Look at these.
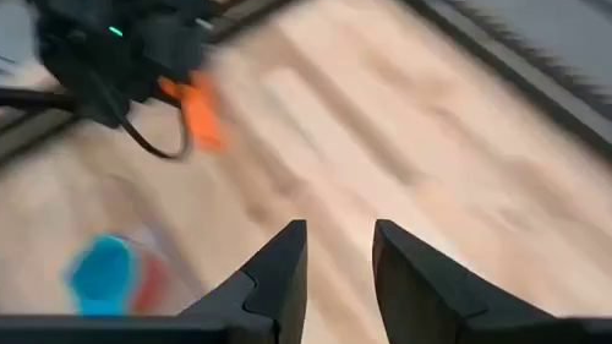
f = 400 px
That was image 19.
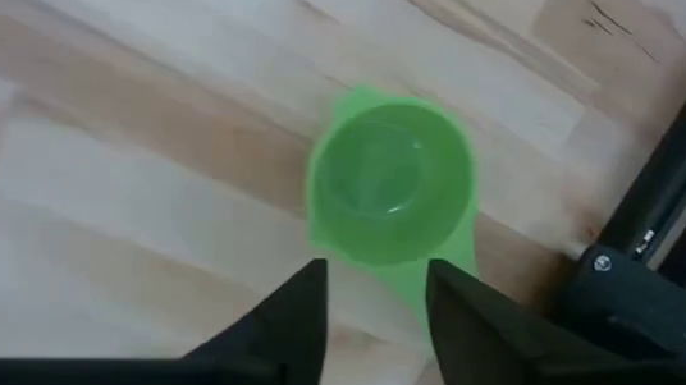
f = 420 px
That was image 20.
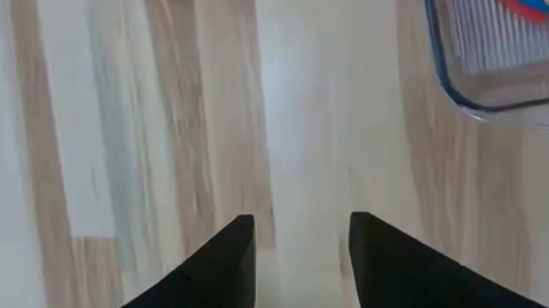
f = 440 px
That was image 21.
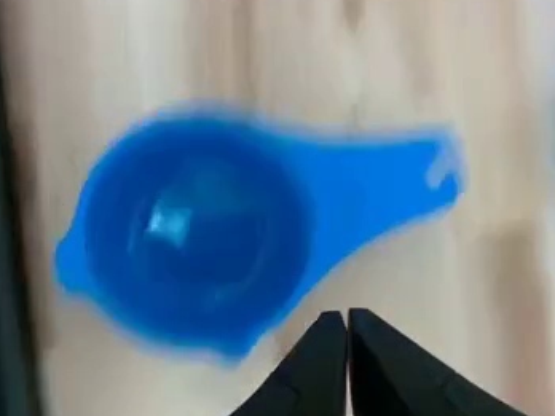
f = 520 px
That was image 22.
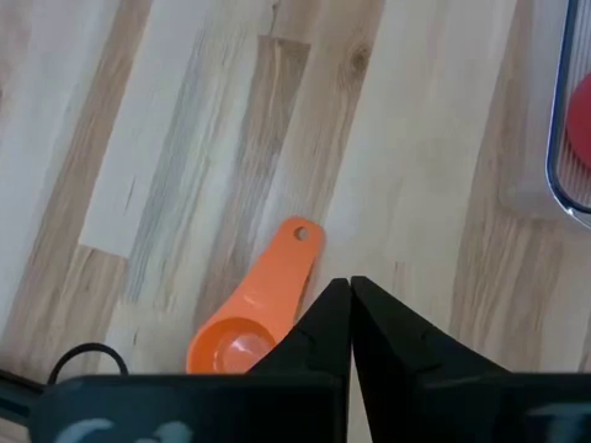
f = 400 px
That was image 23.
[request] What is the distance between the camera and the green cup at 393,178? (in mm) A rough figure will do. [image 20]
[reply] 210 mm
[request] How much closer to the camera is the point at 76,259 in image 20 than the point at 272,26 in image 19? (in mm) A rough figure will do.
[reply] 470 mm
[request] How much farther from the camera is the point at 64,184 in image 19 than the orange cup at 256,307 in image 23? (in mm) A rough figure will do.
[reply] 312 mm
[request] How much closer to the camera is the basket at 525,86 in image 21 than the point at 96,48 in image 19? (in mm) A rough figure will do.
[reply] 51 mm
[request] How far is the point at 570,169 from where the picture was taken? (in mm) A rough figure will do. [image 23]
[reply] 252 mm
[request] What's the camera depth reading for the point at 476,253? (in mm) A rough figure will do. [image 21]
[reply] 271 mm
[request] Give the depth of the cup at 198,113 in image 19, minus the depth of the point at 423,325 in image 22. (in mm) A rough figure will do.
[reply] 345 mm
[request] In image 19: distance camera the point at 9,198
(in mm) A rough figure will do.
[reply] 559 mm
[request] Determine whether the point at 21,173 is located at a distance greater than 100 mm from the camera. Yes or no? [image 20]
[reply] yes
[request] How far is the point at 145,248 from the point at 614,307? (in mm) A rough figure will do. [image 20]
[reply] 258 mm
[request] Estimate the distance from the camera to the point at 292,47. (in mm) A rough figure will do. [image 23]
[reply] 292 mm
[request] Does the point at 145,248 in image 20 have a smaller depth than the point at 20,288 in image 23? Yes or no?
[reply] yes
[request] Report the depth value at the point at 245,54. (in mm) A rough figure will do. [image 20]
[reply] 183 mm
